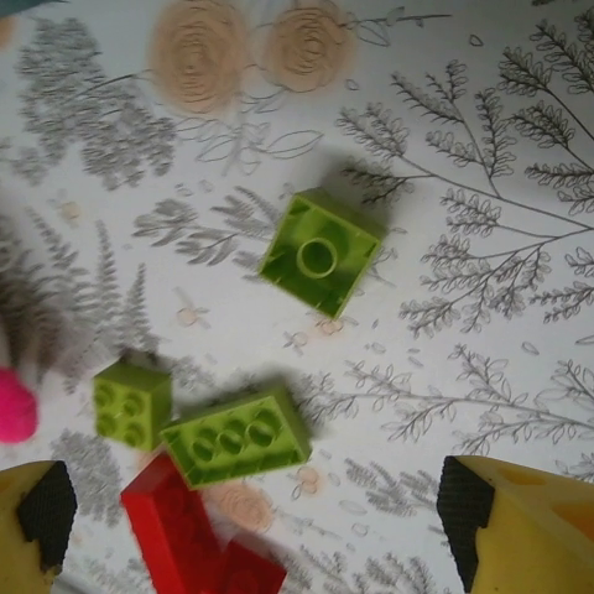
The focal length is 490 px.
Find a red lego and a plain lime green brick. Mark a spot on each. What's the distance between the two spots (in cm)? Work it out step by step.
Red lego: at (166, 512), depth ≈ 21.8 cm
Plain lime green brick: at (133, 401), depth ≈ 21.2 cm
Offset across the image ≈ 5.4 cm
Depth offset = 21.8 - 21.2 = 0.6 cm
Distance = √(offset across the image² + depth offset²) = √(5.4² + 0.6²) = 5.4 cm
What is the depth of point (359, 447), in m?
0.197
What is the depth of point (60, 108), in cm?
20.8
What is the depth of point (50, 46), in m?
0.200
